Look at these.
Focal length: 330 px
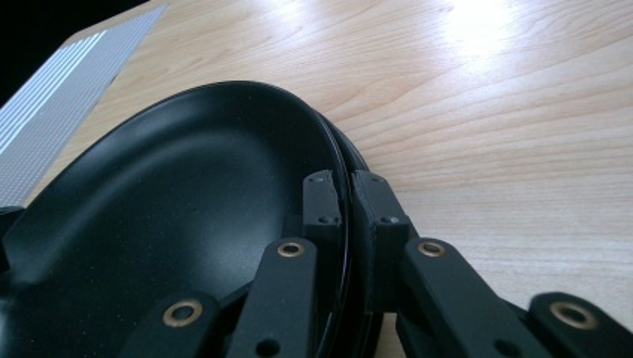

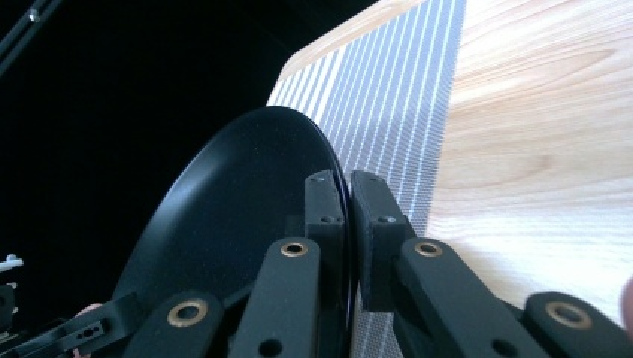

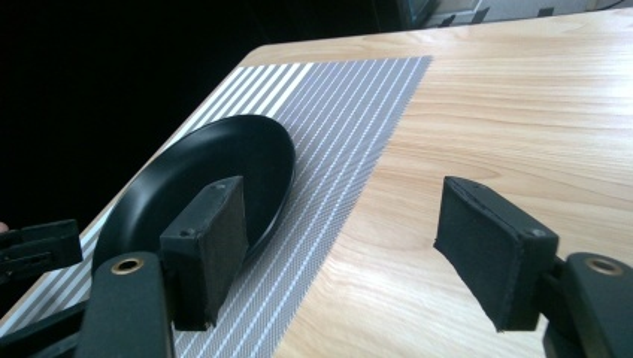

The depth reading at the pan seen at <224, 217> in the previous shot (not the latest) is 20.7 cm.
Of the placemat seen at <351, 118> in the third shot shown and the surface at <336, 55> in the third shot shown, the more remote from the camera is the surface at <336, 55> in the third shot shown.
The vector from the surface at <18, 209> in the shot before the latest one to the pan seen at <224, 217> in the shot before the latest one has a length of 86.8 cm.
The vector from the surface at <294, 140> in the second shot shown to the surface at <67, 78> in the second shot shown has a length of 94.8 cm.
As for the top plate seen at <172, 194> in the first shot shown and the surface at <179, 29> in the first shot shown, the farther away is the surface at <179, 29> in the first shot shown.
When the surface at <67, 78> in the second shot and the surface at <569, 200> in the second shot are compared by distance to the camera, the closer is the surface at <569, 200> in the second shot.
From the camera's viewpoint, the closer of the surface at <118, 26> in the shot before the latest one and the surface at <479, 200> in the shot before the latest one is the surface at <479, 200> in the shot before the latest one.
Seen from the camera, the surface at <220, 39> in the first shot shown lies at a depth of 34.8 cm.
